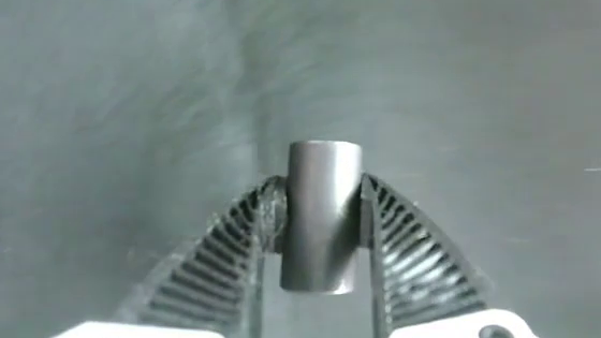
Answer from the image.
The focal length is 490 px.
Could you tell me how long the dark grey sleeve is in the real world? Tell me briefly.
1.5 in, roughly.
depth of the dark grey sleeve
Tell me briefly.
Close to 4.9 in.
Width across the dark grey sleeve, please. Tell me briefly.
0.7 in
